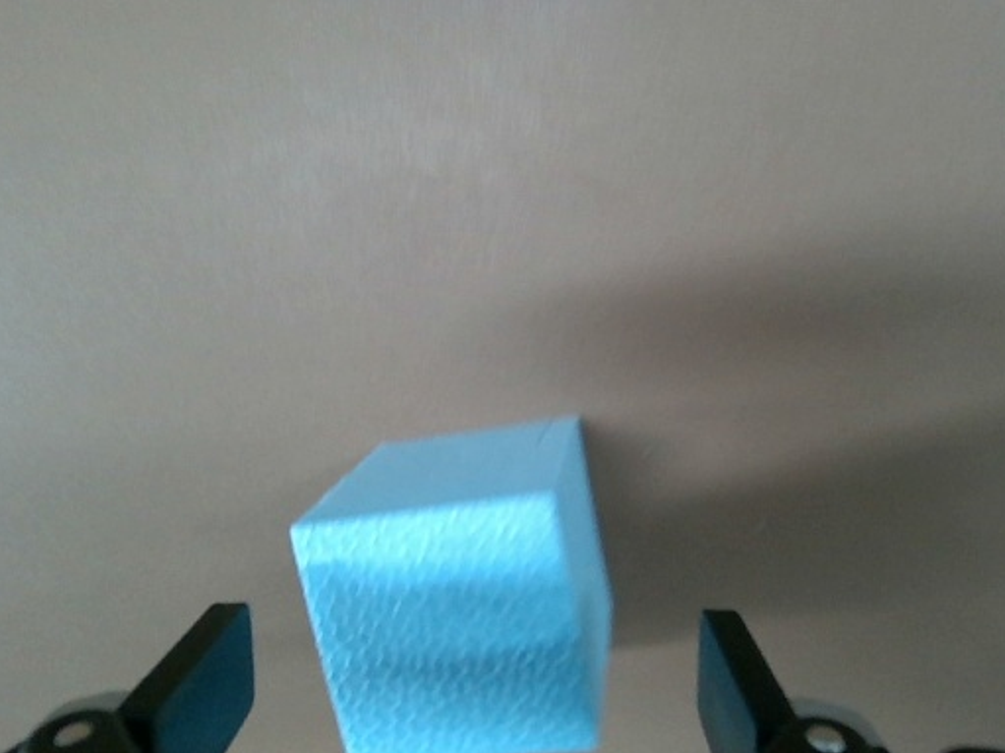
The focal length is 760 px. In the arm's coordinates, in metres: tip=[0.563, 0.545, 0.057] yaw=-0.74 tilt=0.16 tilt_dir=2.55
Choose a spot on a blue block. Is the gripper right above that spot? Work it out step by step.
Blue block: at (451, 565)
Going straight down, the gripper lands at: (481, 624)
Error right in the picture ~ -0.002 m
Error up in the picture ~ 0.020 m
Picture right, in the arm's axes = (cos(yaw), sin(yaw)) = (cos(-0.74), sin(-0.74)) = (0.738, -0.674)
Picture up, in the arm's axes = (-sin(yaw), cos(yaw)) = (0.674, 0.738)
Move = error right * picture right + error up * picture up = -0.002 * (0.738, -0.674) + 0.020 * (0.674, 0.738) = (0.012, 0.016) m
Target = tip + move = (0.563, 0.545) + (0.012, 0.016) = (0.575, 0.561) m
Length of the move = sqrt(0.012**2 + 0.016**2) = 0.02000 m
Lined up (within 0.02 m)? 0.02000 >= 0.02, so no
